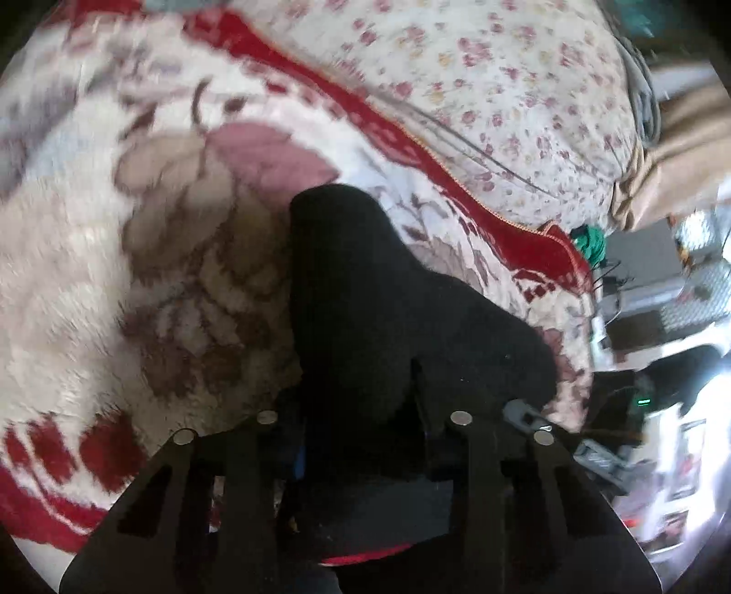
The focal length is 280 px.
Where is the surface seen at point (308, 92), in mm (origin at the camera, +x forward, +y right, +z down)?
(213, -51, -198)

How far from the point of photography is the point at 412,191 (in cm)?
26.0

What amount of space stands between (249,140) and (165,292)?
4.17 inches

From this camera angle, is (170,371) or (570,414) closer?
(170,371)

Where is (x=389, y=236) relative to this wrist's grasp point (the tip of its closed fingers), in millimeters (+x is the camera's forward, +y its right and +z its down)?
(6, 14, -66)

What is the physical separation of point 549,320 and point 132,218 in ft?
1.960

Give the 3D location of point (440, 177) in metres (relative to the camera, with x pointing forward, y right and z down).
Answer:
(0.368, 0.113, -0.176)

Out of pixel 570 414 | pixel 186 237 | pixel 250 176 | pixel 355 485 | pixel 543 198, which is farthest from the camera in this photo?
pixel 543 198

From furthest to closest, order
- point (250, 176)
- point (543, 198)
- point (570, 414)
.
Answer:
point (543, 198)
point (570, 414)
point (250, 176)

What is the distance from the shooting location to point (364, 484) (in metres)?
0.085

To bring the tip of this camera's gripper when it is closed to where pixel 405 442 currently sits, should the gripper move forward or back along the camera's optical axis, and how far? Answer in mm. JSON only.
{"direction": "back", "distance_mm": 39}

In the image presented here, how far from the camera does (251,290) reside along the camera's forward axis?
0.397ft

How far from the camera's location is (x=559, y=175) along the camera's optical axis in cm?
46.9

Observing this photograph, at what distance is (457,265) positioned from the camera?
257 millimetres

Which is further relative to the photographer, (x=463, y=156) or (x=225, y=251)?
(x=463, y=156)

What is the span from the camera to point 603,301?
24.27 inches

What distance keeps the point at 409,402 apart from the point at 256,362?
6.5 cm

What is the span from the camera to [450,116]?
0.340 m

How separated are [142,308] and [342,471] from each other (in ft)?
0.324

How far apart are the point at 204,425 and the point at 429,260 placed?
0.675 feet

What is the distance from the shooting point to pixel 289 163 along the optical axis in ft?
0.524

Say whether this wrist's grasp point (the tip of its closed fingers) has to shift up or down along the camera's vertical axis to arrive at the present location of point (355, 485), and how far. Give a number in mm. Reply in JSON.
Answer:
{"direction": "down", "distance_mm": 31}

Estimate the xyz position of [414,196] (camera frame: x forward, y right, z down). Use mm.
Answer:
(259, 51, -100)

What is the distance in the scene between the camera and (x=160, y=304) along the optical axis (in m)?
0.093

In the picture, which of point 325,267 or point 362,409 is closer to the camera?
point 362,409

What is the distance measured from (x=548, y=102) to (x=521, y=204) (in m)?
0.234

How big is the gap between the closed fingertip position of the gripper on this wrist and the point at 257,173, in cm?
12.1
